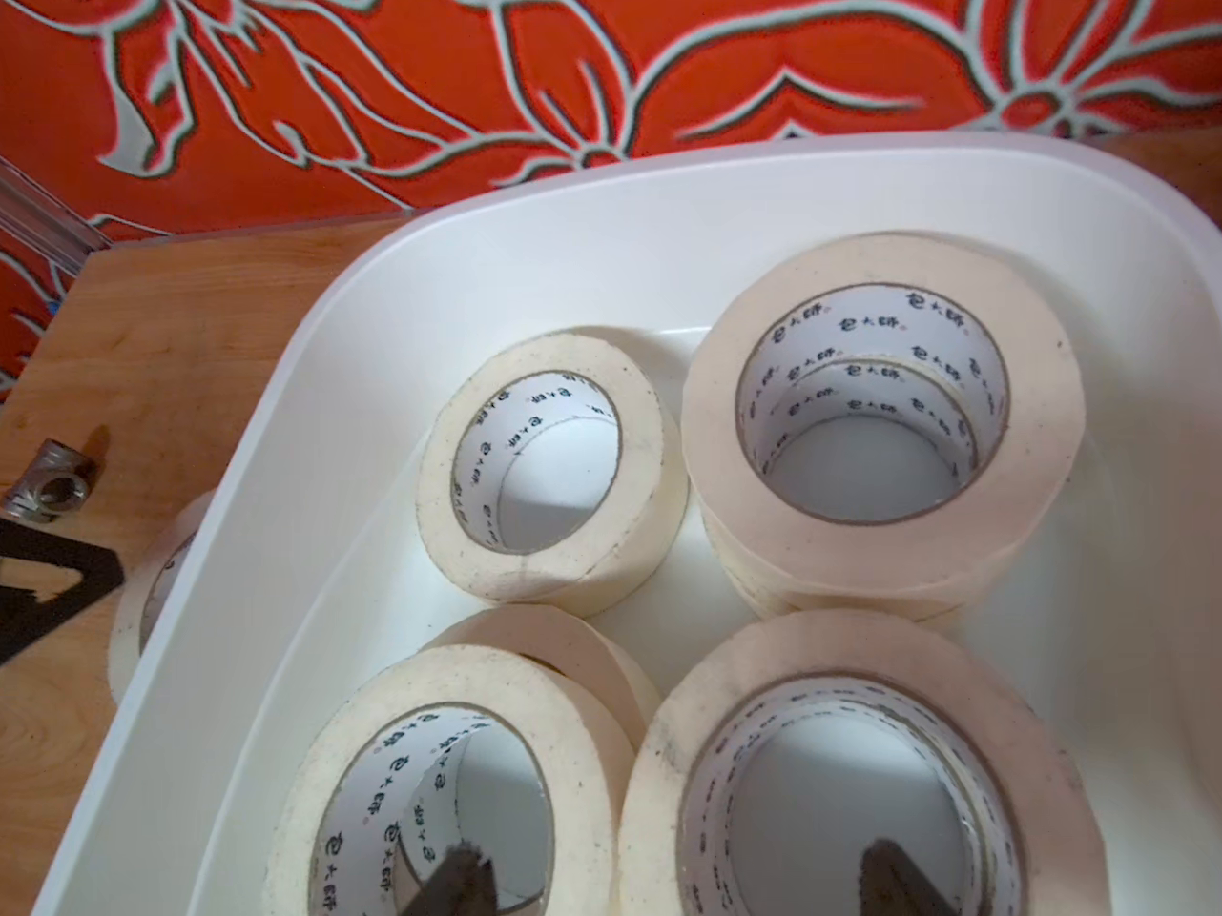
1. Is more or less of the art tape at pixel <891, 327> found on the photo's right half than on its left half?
more
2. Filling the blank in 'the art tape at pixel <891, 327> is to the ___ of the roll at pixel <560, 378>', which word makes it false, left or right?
left
